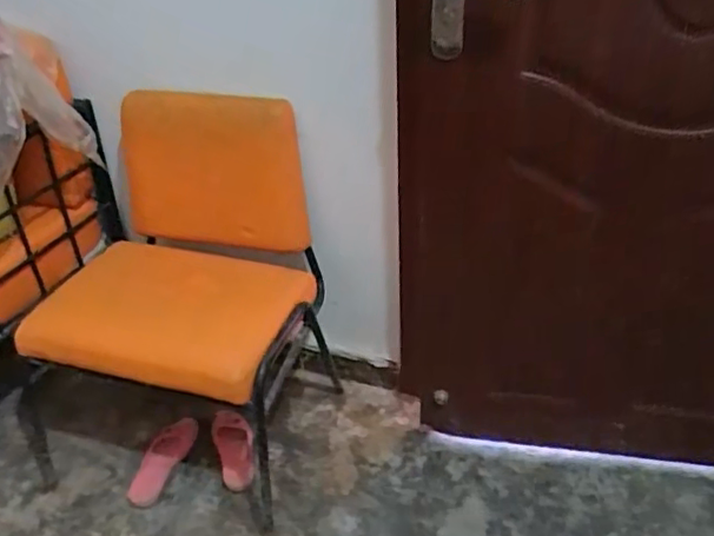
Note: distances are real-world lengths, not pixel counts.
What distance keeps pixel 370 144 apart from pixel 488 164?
0.940ft

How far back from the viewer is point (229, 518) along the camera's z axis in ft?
4.573

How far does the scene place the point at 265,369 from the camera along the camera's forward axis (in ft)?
3.920

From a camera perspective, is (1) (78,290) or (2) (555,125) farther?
(1) (78,290)

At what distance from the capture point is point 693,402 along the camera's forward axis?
134.1 centimetres

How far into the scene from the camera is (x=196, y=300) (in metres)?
1.286

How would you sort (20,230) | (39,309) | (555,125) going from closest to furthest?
(555,125), (39,309), (20,230)

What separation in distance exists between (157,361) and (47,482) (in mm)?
557

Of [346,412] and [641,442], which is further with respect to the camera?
[346,412]

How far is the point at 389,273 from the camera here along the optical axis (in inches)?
61.03

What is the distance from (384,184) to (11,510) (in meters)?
1.085

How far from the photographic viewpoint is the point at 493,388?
4.732 ft

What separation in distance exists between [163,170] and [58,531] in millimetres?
804

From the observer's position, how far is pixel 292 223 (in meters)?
1.445

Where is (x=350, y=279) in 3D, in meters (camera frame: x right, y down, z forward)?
(-0.015, 0.028, 1.594)

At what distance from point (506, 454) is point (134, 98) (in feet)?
3.673

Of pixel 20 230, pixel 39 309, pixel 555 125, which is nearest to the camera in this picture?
pixel 555 125

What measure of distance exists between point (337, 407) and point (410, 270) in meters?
0.405

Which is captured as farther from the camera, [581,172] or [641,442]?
[641,442]

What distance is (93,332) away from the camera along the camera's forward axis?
1.271 meters

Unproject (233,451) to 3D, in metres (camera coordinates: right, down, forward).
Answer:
(-0.274, 0.410, 1.493)

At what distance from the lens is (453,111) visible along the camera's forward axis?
1125 mm

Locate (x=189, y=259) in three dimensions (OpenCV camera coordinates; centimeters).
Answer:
(-35.3, -1.8, 140.8)
